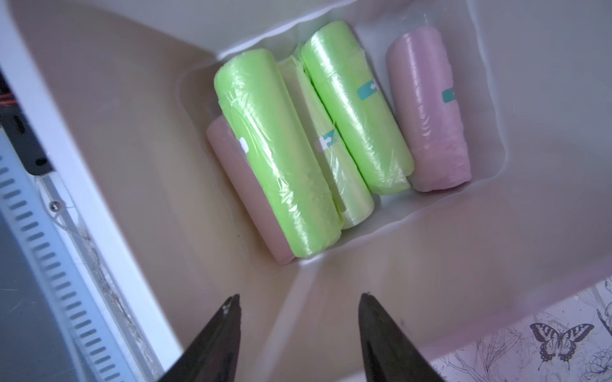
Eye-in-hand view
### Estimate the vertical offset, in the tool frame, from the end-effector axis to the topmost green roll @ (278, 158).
It's 1.5 in up in the gripper's frame.

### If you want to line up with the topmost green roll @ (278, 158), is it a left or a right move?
Pretty sure it's left.

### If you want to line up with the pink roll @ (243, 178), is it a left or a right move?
Pretty sure it's left.

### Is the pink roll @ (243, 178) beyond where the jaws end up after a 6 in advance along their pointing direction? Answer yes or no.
No.

